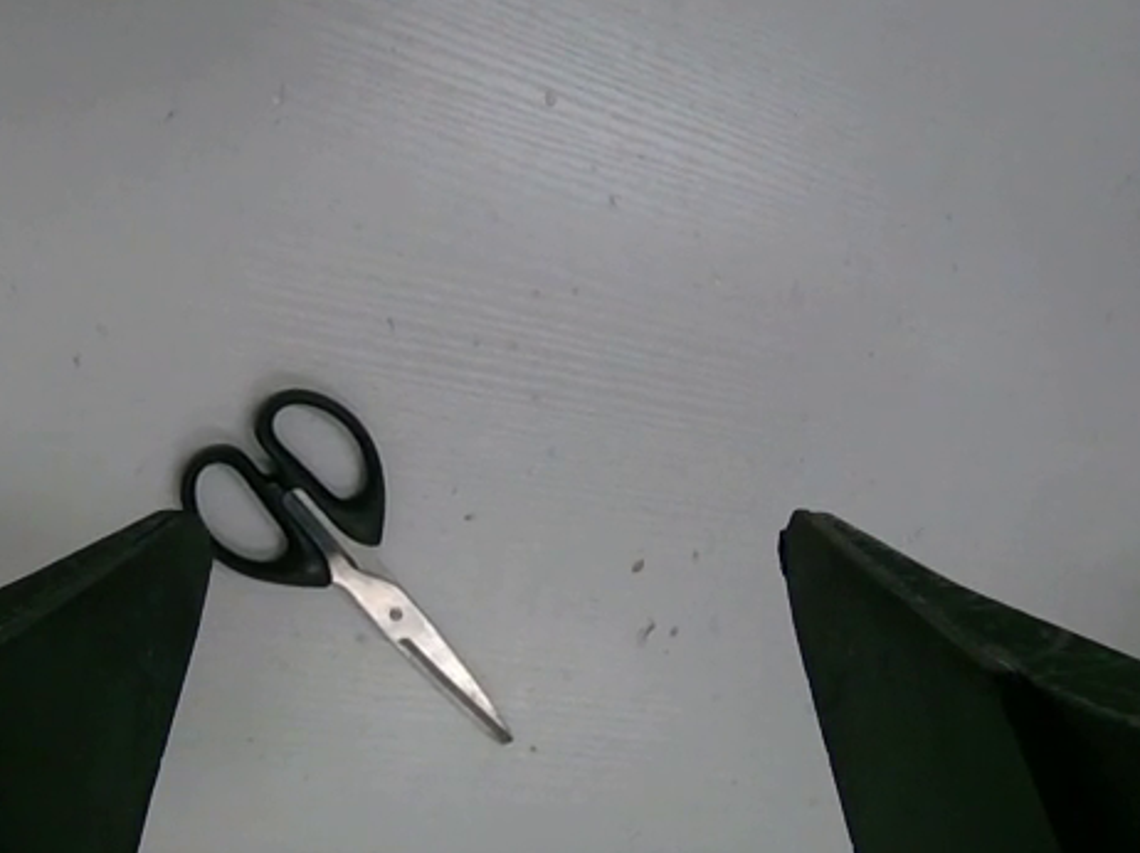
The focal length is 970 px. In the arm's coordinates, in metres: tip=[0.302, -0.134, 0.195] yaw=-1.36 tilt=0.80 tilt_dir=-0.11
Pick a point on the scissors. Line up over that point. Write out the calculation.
Scissors: at (314, 560)
Spot straight below the gripper: (344, 401)
Error right in the picture ≈ -0.012 m
Error up in the picture ≈ -0.054 m
Picture right, in the arm's axes = (cos(yaw), sin(yaw)) = (cos(-1.36), sin(-1.36)) = (0.209, -0.978)
Picture up, in the arm's axes = (-sin(yaw), cos(yaw)) = (0.978, 0.209)
Move = error right × picture right + error up × picture up = -0.012 × (0.209, -0.978) + (-0.054) × (0.978, 0.209) = (-0.055, 0.000) m
Goal = tip + move = (0.302, -0.134) + (-0.055, 0.000) = (0.247, -0.134) m
Distance to move = √((-0.055)² + 0.000²) = 0.055 m
Lined up to begin with (within 0.02 m)? 0.055 ≥ 0.02, so no
